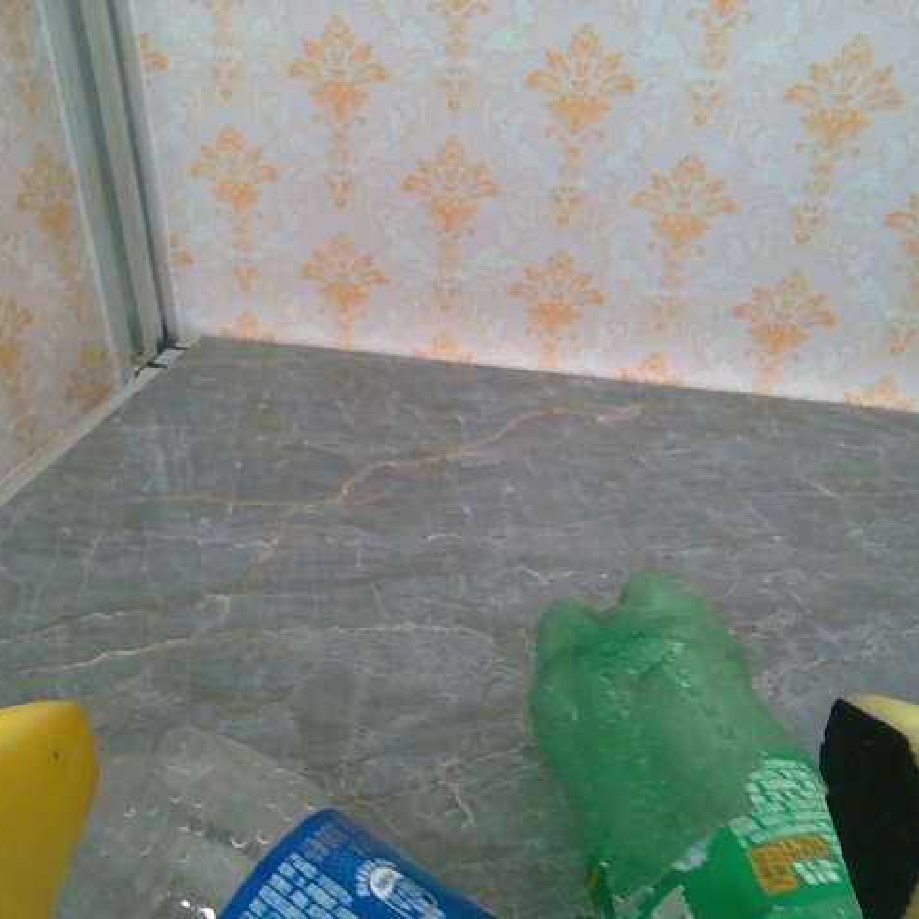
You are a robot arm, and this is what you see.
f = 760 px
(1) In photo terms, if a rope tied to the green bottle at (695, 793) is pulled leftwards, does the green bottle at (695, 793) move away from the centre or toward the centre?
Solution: toward the centre
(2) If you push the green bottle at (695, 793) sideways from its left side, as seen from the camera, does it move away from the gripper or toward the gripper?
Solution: away from the gripper
